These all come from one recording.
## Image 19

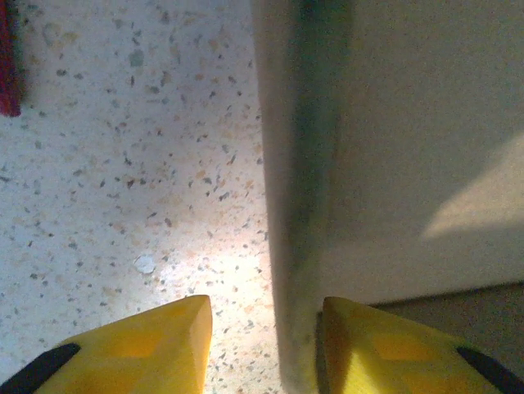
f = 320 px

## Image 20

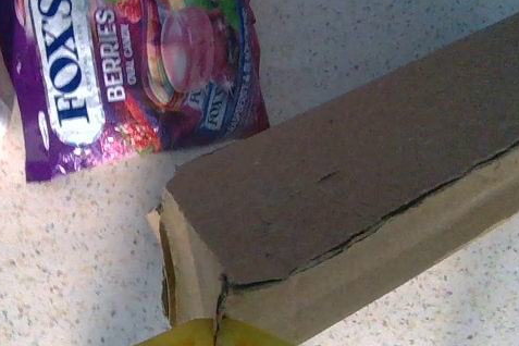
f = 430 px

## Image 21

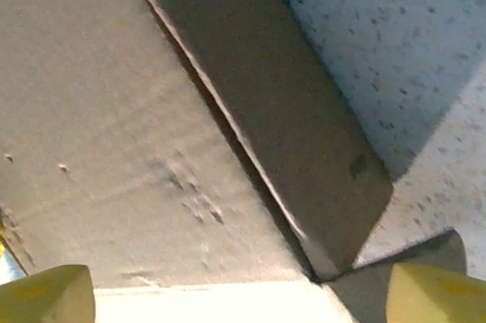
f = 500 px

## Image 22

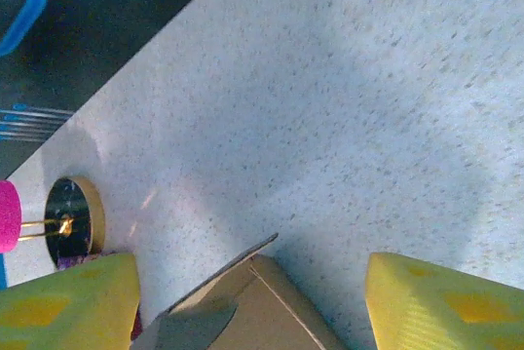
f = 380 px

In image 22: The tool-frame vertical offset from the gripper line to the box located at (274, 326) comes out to 25.8 centimeters down.
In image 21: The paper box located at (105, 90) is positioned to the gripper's left.
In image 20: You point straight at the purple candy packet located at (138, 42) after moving 4.6 centimeters to the left and 3.7 centimeters up.
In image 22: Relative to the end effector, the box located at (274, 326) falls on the right.
